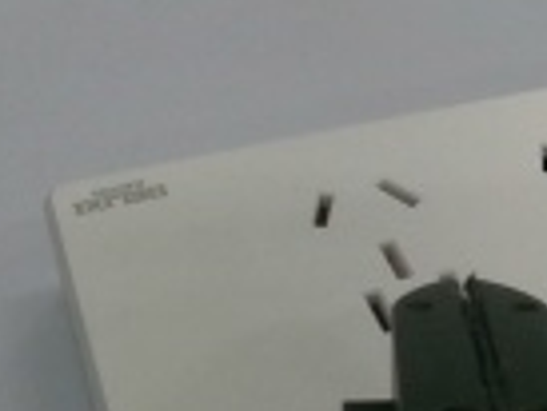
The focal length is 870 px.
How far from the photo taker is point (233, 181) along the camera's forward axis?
15.1cm

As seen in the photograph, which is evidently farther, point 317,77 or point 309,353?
point 317,77

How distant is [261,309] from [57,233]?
36 mm

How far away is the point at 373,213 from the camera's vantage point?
146mm

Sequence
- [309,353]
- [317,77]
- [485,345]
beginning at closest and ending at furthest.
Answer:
1. [485,345]
2. [309,353]
3. [317,77]

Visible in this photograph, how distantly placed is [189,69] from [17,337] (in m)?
0.09

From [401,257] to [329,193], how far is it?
0.02 meters

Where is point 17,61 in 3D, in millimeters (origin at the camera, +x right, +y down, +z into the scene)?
(-59, -33, 217)

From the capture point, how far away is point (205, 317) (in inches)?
5.10

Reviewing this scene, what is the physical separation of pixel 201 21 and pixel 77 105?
0.04 meters

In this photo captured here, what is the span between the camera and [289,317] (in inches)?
5.09

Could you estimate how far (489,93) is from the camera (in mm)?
212

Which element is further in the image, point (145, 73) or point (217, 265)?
point (145, 73)

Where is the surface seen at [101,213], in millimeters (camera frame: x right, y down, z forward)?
(-27, 2, 146)

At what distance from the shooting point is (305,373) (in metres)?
0.12

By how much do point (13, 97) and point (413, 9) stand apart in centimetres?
10.5

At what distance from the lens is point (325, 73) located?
0.22 metres

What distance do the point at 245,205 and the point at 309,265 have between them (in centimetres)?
1.7

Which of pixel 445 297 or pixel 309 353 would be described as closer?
pixel 445 297

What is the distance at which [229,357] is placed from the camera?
12.4 centimetres

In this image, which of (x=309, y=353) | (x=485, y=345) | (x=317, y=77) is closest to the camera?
(x=485, y=345)

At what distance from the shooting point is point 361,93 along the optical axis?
0.692 feet

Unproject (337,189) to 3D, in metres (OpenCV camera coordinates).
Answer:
(0.011, -0.003, 0.150)
